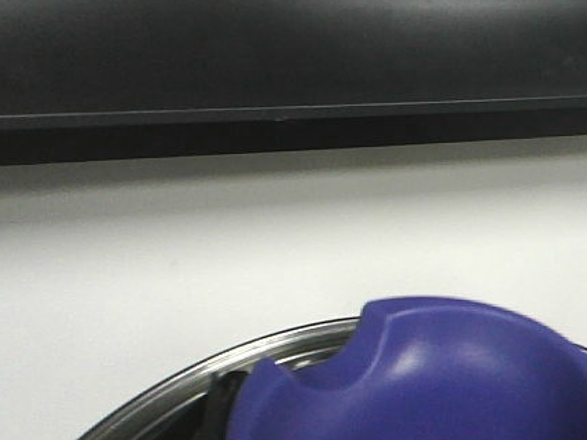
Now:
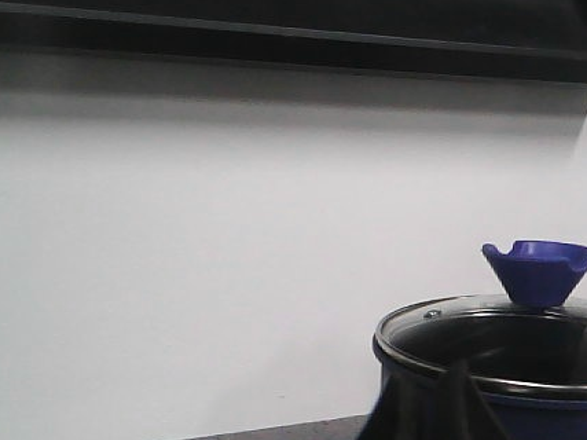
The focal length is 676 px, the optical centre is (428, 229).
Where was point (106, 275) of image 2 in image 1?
[65, 417]
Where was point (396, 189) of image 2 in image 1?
[444, 269]
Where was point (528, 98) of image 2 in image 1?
out of view
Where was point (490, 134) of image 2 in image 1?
[571, 185]
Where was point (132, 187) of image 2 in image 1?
[87, 307]
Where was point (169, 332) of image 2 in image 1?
out of view
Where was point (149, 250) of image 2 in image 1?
[118, 382]
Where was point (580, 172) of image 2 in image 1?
out of view
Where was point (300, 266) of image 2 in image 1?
hidden
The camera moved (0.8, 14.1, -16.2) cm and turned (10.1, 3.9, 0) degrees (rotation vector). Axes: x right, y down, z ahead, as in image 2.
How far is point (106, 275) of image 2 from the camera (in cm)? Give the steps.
In image 1: (65, 417)
Lens distortion: small
Without the rotation = (65, 417) rotated by (-10.1, -3.9, 0) degrees = (-25, 565)
Disparity in y = 565 - 275 = 290 px
Pixels from centre = 565 - 229 = 336 px
Depth = (focal length · move down - pixels from centre · move ahead) / disparity = (676 · 14.1 - 336 · (-16.2)) / 290 = (9531.6 - (-5443.2)) / 290 = 14974.8 / 290 = 51.6 cm
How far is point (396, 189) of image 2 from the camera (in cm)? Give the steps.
In image 1: (444, 269)
Lens distortion: small
Without the rotation = (444, 269) rotated by (-10.1, -3.9, 0) degrees = (398, 391)
Disparity in y = 391 - 189 = 202 px
Pixels from centre = 391 - 229 = 162 px
Depth = (focal length · move down - pixels from centre · move ahead) / disparity = (676 · 14.1 - 162 · (-16.2)) / 202 = (9531.6 - (-2624.4)) / 202 = 12156 / 202 = 60.2 cm
